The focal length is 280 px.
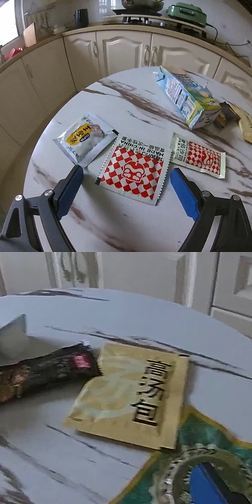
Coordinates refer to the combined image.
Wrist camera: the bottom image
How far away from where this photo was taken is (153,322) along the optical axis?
0.295 meters

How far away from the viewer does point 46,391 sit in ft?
0.723

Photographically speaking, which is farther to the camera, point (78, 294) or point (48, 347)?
point (78, 294)

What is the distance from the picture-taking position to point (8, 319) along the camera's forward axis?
304 mm

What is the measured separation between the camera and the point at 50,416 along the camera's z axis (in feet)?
0.664

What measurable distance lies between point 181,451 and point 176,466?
1.2 centimetres

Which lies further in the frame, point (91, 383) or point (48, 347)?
point (48, 347)

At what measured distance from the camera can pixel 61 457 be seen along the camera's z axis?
0.177 m

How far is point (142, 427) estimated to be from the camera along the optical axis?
7.48 inches

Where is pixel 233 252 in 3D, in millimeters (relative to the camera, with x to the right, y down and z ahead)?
(249, -281, 560)

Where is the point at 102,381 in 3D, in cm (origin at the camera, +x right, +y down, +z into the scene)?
(-1.8, 0.3, 22.2)

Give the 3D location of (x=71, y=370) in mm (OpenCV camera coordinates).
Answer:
(-44, -6, 227)

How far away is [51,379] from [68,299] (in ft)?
0.497

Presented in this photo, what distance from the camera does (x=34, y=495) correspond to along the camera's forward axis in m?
0.156

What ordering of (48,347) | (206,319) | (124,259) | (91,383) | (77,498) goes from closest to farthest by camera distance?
(77,498) < (91,383) < (48,347) < (206,319) < (124,259)

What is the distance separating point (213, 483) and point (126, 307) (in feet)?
0.840

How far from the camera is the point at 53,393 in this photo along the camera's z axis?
21.9 centimetres

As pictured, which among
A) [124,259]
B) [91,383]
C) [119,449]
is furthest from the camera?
[124,259]

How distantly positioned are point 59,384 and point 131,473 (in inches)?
3.73

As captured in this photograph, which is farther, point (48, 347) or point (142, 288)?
point (142, 288)

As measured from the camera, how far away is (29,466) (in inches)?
6.71

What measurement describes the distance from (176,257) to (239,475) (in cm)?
58.3

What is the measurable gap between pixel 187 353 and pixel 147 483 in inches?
5.31
